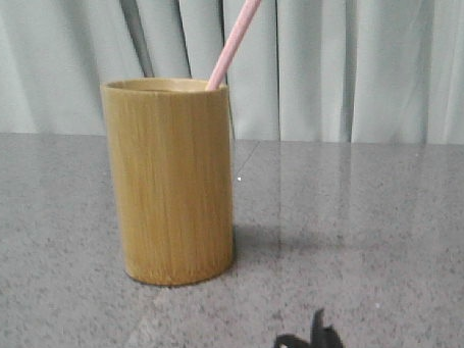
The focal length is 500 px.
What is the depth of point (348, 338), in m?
0.296
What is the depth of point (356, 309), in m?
0.326
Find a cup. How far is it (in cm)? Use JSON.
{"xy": [166, 125], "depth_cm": 30.9}
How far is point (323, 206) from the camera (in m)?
0.503
